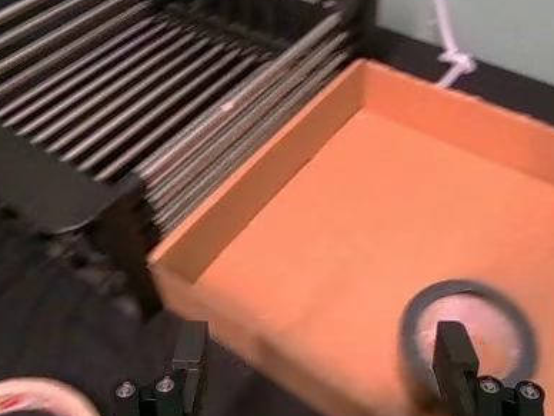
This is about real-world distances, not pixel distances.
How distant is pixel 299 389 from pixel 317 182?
13.6 cm

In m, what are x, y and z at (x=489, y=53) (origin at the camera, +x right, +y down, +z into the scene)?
(0.168, -0.122, 0.431)

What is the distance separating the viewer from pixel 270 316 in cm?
28.9

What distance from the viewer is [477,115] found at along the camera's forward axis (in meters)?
0.340

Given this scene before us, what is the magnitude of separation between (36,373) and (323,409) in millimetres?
139

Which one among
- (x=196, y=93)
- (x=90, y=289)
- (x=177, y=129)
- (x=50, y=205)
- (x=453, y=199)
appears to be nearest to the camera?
(x=50, y=205)

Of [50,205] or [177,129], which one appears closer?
[50,205]

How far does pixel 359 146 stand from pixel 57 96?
0.220 metres

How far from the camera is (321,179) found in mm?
351

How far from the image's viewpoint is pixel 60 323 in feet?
0.973

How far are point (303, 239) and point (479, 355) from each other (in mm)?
110

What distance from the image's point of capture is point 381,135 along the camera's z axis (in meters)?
0.375

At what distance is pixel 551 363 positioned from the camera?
0.856ft

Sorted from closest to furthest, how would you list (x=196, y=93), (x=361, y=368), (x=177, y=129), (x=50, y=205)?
(x=50, y=205), (x=361, y=368), (x=177, y=129), (x=196, y=93)

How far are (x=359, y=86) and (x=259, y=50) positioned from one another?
10.0 cm

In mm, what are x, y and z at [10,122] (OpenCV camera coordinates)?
(-183, -59, 390)

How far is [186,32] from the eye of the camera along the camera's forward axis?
0.460 meters

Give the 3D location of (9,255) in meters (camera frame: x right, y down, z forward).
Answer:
(-0.153, 0.027, 0.330)

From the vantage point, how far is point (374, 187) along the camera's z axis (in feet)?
1.127

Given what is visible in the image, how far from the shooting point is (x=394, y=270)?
0.302 meters

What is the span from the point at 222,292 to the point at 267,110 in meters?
0.104

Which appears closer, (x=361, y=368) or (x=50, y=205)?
(x=50, y=205)
